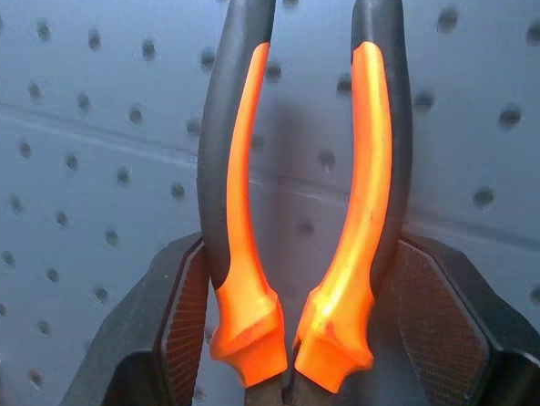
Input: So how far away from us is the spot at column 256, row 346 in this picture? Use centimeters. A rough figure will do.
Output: The spot at column 256, row 346 sits about 8 cm away.
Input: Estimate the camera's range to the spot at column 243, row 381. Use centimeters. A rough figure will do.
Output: Its depth is about 8 cm.
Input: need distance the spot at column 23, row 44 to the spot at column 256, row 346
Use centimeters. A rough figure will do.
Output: I get 16 cm.
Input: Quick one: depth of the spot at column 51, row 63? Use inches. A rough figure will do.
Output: 6 in.
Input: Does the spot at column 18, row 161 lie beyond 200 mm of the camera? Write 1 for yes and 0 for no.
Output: 0
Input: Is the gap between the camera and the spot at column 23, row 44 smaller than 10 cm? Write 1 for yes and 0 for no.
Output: 0
